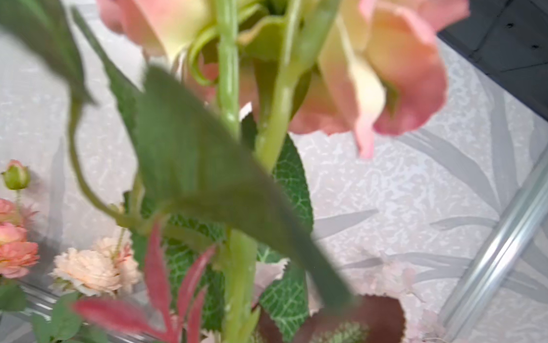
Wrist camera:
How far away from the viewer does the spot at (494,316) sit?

About 55 cm from the camera.

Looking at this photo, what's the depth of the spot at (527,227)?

It's roughly 57 cm from the lens.

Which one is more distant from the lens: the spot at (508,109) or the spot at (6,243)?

The spot at (508,109) is more distant.

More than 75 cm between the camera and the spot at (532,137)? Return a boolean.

False

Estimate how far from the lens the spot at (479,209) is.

Around 58 cm.

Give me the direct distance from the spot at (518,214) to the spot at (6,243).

roughly 70 cm

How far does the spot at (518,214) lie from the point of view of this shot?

About 57 cm from the camera.

